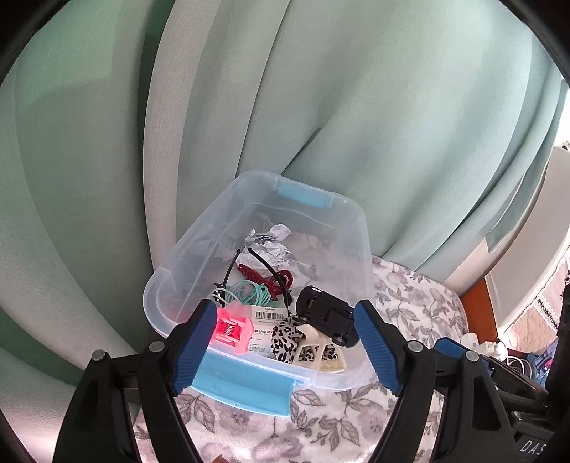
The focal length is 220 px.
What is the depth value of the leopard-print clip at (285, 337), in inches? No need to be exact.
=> The depth is 8 in.
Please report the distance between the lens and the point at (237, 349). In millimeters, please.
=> Maybe 137 mm.
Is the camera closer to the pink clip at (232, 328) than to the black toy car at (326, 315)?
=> Yes
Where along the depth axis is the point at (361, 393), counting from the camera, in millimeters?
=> Maybe 267 mm.
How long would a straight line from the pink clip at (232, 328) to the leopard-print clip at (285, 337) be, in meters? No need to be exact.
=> It comes to 0.07 m.
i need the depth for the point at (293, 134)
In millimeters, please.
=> Looks like 332 mm.
